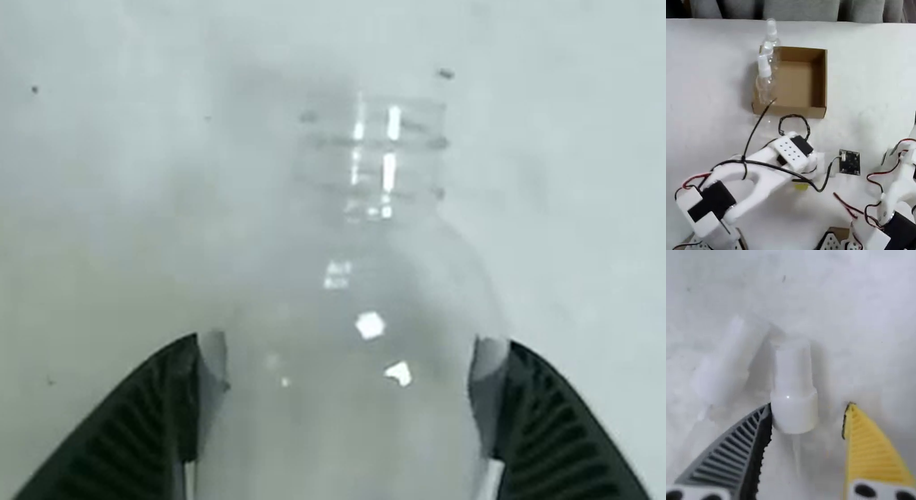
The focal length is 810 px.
Q: Could you work out the distance between the surface at <620, 111> and the uncapped bottle at pixel <352, 275>?
A: 49 mm
Q: Checking: how far is the uncapped bottle at pixel <352, 275> from my camera right now?
A: 129 mm
Q: how far away is the surface at <317, 347> from the camera in this shot
A: 130 mm
Q: Could you estimate how far the surface at <18, 279> is from the camera?
A: 134 mm
Q: So how far away from us is the surface at <620, 111> in this picture?
A: 128 mm
Q: Kindly provide the distance between the surface at <18, 279> and the surface at <274, 54>.
A: 56 mm
Q: Give the depth of the surface at <27, 199> relative to the camera.
A: 131 mm
Q: The surface at <274, 54> is how far from the camera?
A: 126 mm
